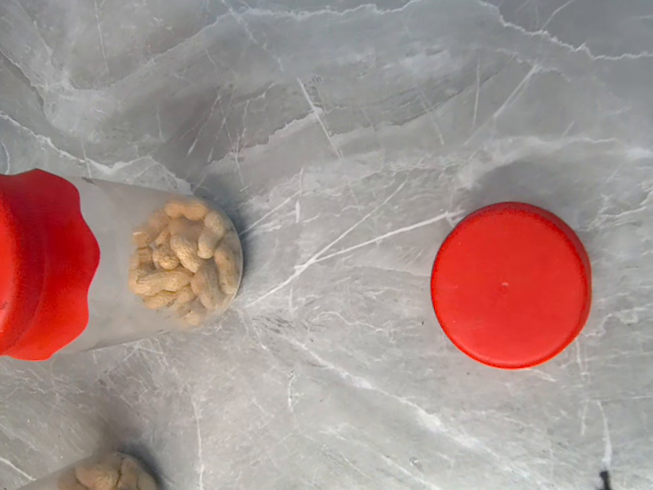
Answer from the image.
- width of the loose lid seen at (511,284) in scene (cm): 6.6
